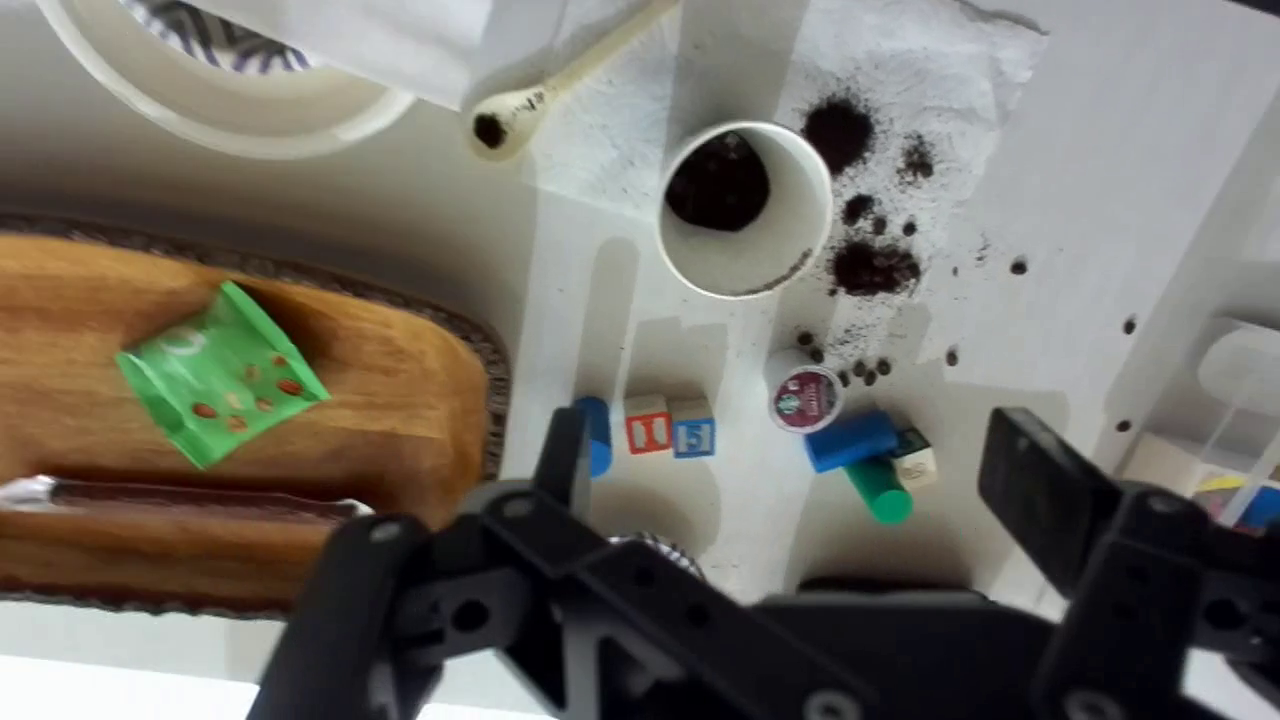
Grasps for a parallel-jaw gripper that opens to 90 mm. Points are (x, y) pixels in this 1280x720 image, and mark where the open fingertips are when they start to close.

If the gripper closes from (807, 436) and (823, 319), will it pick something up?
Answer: Yes

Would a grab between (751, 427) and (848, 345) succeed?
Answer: Yes

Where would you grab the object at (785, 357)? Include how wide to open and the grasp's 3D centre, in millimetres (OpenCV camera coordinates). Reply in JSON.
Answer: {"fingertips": [[748, 407], [838, 353]], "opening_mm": 70, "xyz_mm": [102, 12, 504]}

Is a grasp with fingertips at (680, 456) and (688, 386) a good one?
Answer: Yes

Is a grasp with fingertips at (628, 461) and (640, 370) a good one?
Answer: Yes

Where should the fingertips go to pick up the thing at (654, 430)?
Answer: [[657, 461], [680, 375]]

